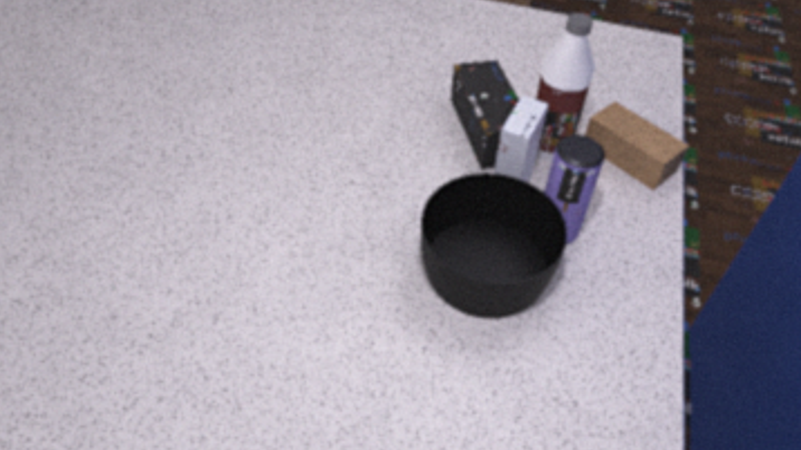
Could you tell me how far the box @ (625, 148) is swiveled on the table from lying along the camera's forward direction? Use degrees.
~42°.

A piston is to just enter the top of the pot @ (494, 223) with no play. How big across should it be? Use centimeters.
~15 cm.

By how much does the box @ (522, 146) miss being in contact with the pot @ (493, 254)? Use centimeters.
~2 cm.

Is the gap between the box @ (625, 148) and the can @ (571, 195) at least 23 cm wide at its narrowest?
Nope.

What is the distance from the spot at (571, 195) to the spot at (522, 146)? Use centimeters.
~8 cm.

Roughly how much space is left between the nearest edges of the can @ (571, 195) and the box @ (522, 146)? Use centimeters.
~3 cm.

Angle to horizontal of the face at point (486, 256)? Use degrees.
~0°.

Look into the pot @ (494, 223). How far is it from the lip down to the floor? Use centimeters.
~7 cm.

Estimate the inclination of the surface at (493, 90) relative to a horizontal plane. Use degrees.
~0°.

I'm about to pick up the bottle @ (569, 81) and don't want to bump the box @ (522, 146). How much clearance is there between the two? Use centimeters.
~4 cm.

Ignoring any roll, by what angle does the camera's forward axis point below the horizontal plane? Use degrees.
~49°.

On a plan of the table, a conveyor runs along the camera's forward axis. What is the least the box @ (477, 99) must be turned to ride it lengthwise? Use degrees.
~14°.

